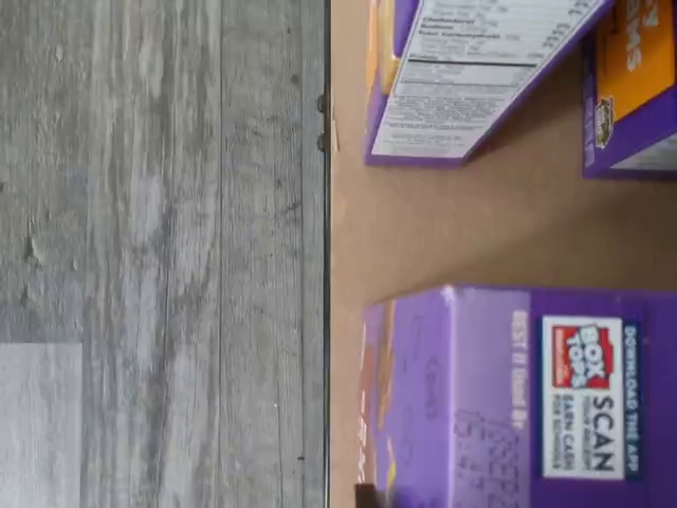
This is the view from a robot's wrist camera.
Q: Give the depth of the spot at (175, 91) relative to the camera.
A: 37.5 centimeters
Q: Give the depth of the spot at (431, 453) relative to the camera.
A: 11.3 centimeters
Q: Give the depth of the spot at (587, 88) relative to the camera.
A: 30.4 centimeters
Q: Give the depth of the spot at (344, 466) relative to the camera.
A: 29.4 centimeters
